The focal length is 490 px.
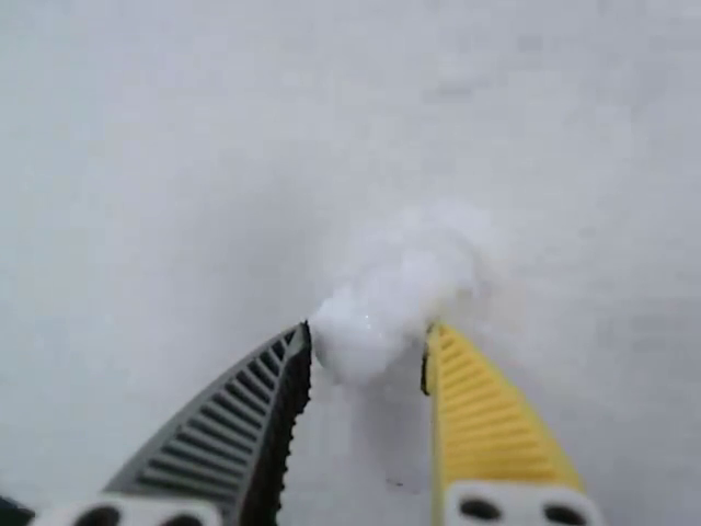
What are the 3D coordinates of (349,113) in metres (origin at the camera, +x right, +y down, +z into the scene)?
(0.000, -0.036, 0.120)

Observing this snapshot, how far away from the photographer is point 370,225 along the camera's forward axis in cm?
13.2

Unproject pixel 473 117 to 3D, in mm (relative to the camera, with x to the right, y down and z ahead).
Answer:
(29, -34, 116)

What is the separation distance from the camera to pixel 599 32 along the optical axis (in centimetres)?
10.4

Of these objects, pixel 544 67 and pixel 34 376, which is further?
pixel 34 376

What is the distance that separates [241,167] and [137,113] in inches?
1.20

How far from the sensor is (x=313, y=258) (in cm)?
13.9

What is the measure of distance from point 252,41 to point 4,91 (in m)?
0.074

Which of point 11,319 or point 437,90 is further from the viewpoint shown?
point 11,319

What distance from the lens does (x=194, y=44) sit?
120 mm

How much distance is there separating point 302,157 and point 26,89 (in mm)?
78

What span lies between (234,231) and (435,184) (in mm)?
58

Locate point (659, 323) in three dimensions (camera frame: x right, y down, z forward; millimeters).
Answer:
(79, 15, 127)

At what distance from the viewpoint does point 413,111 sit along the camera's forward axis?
0.383ft

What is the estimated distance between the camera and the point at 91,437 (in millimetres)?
194

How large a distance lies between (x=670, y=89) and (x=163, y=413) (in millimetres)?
179

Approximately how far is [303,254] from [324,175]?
24mm

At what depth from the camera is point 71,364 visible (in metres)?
0.177

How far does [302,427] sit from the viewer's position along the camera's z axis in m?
0.170

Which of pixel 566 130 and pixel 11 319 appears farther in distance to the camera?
pixel 11 319

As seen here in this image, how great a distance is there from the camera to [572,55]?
0.107m
